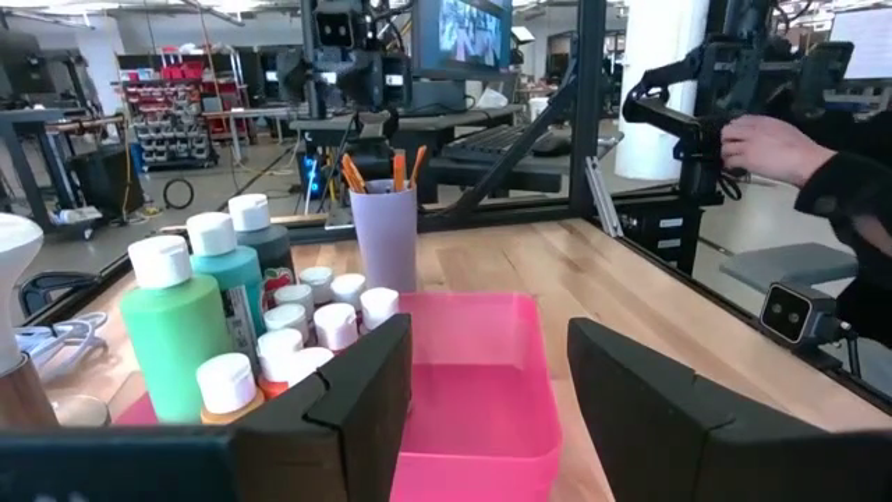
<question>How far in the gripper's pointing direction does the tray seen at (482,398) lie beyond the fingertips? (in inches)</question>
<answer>6.7 inches</answer>
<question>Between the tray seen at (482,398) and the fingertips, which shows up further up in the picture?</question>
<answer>The fingertips</answer>
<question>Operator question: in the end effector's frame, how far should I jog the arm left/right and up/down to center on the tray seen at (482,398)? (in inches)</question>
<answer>Right 0.5 inches, down 5.9 inches</answer>
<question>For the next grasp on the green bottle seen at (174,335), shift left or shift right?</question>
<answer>Left</answer>
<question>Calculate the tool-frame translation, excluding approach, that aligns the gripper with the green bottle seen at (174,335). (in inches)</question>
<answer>Left 5.9 inches, down 2.4 inches</answer>
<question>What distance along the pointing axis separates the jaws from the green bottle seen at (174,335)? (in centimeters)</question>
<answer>10.3 centimeters</answer>
